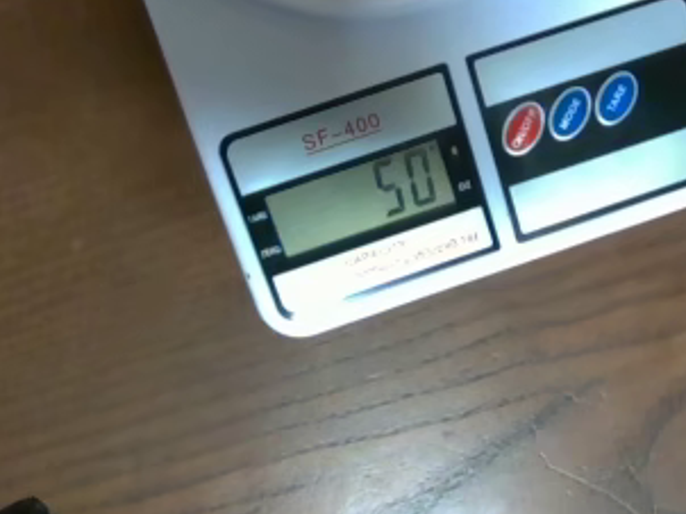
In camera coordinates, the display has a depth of 0.21 metres.
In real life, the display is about 0.05 metres long.
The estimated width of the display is 0.02 metres.
